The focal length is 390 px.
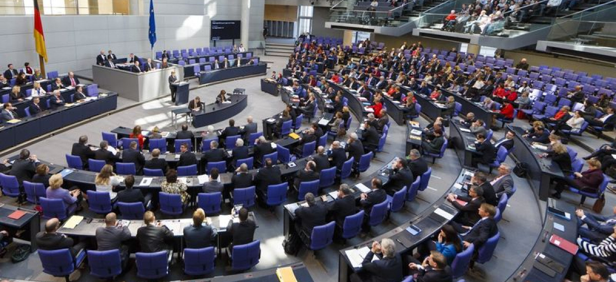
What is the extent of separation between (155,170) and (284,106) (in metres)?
10.1

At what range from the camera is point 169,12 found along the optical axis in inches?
995

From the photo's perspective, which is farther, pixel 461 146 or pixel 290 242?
pixel 461 146

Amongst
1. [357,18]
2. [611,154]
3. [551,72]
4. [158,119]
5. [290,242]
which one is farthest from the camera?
[357,18]

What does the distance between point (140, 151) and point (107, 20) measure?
1410 centimetres

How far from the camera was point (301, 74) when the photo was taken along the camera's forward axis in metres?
21.2

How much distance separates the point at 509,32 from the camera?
2142 cm

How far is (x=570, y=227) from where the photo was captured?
6.91 m

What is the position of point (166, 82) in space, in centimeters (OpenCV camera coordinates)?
(-684, -282, 1867)

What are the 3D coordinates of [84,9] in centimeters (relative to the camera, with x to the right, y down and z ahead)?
(-1161, -685, 2008)

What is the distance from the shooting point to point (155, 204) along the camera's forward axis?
8531 mm

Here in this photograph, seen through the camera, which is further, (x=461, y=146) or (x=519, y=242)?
(x=461, y=146)

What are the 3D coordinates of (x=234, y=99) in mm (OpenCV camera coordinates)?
(-3185, -1822, 16797)

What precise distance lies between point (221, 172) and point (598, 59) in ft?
59.2

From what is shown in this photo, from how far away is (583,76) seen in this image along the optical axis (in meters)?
18.2

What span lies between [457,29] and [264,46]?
16.6 m

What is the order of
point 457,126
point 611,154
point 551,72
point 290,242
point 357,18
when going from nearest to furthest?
point 290,242
point 611,154
point 457,126
point 551,72
point 357,18

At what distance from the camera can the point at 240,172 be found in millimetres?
8469

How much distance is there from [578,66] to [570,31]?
2963 millimetres

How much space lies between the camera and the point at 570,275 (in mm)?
6281

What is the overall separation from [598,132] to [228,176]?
12962 mm

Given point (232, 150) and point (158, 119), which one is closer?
point (232, 150)

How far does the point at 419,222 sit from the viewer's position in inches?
273
